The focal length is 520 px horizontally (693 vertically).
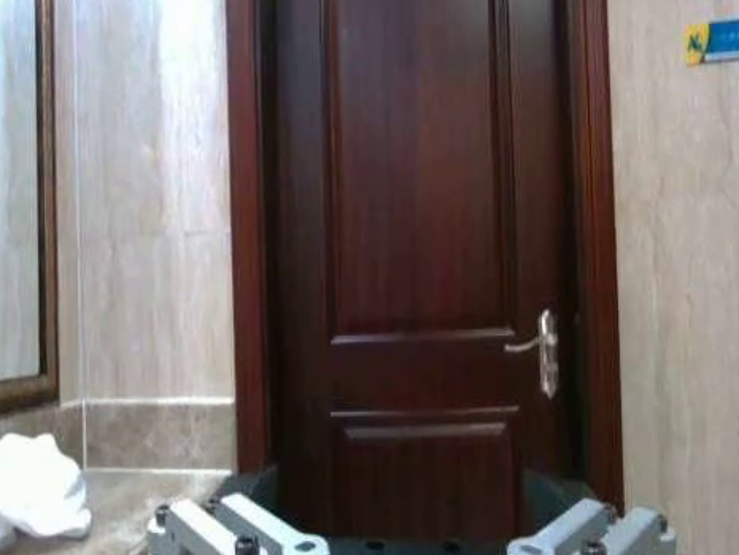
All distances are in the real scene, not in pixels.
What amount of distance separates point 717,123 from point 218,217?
42.67 inches

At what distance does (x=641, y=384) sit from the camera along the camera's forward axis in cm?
106.3

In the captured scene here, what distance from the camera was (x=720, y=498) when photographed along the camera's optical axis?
1.03m

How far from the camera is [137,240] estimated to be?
1199 mm

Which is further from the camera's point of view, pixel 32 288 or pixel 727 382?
pixel 32 288

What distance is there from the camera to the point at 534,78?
1206mm

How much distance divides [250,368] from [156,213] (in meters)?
0.35

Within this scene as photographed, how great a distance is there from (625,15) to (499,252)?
0.46 m

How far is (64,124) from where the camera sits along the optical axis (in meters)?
1.21

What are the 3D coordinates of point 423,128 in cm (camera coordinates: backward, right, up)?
(-123.6, 12.7, 26.4)

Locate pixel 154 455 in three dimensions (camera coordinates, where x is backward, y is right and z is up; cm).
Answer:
(-114.5, -48.2, -30.0)

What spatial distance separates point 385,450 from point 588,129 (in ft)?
2.29

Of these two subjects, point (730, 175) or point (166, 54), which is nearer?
point (730, 175)

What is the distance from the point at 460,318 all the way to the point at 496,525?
0.37 metres

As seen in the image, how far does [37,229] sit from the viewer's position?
107.4cm

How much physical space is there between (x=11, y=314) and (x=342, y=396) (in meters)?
0.79

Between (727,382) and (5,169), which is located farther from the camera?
(5,169)

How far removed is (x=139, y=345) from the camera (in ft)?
3.87

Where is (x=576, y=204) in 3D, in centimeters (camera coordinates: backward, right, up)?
(-111.7, 44.6, 11.8)

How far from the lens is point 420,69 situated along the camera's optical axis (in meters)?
1.24

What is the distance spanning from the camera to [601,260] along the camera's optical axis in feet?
3.50
